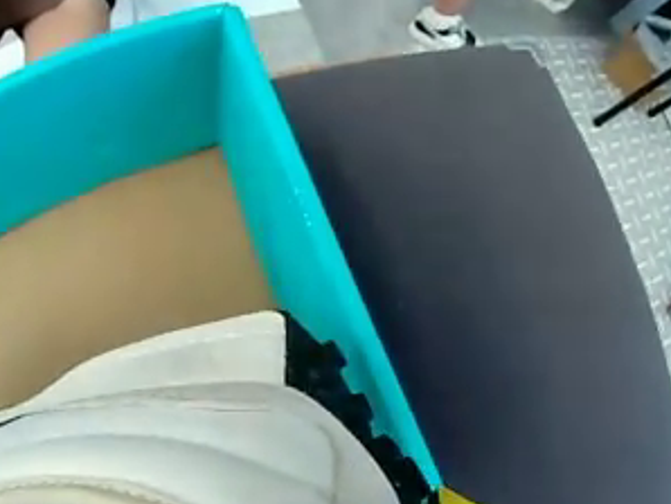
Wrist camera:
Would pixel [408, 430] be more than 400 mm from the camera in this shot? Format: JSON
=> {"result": false}
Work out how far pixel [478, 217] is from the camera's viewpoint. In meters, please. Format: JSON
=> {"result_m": 0.36}
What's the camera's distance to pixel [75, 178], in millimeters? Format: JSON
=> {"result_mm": 264}
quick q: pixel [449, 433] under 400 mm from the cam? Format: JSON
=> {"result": true}
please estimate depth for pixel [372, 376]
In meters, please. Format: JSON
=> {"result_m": 0.17}
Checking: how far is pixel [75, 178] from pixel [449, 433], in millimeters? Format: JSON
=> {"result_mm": 303}
